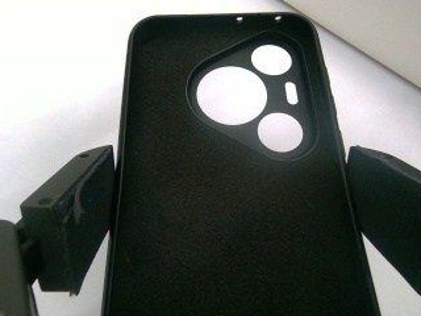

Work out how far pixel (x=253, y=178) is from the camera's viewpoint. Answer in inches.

About 3.7 in.

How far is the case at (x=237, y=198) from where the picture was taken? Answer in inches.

About 3.6 in.

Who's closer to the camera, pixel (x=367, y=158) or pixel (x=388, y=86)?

Pixel (x=367, y=158).

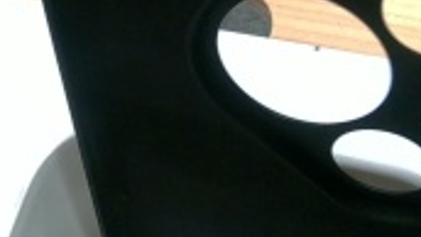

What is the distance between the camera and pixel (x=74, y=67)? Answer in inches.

About 4.1 in.

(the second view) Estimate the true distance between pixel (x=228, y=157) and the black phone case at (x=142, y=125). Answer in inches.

About 0.8 in.

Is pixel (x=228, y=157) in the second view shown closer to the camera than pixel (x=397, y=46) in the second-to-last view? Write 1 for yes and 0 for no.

1

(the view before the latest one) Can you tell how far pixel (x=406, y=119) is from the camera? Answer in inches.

About 10.1 in.

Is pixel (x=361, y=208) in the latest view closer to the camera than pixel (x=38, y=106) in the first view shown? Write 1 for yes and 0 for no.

1

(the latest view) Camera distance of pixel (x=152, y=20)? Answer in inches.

About 3.6 in.

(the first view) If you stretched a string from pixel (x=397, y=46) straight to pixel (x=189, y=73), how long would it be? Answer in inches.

About 9.8 in.

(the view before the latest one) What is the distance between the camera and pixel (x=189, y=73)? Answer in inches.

About 4.2 in.

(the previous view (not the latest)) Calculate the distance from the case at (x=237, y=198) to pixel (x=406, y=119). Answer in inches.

About 9.4 in.

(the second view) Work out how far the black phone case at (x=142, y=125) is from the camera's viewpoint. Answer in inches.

About 4.4 in.

